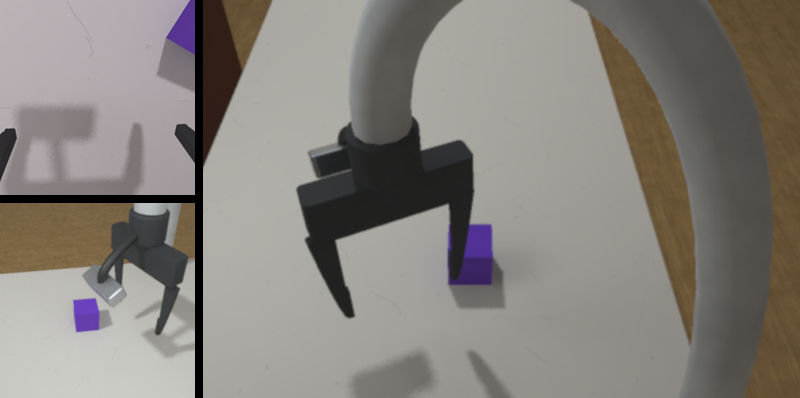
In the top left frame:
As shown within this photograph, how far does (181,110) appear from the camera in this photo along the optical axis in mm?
214

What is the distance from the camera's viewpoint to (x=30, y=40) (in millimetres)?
162

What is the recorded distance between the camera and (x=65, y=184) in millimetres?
253

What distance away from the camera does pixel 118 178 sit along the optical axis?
256mm

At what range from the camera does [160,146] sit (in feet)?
0.773

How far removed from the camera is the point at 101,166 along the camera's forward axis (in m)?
0.243

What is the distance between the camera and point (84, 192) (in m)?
0.264

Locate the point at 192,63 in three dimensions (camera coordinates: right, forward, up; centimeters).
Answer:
(8.3, 18.8, 3.1)

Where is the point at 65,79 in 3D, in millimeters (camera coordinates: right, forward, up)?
(-29, 183, 16)

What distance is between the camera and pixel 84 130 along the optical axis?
0.701 feet

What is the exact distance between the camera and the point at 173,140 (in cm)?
23.3
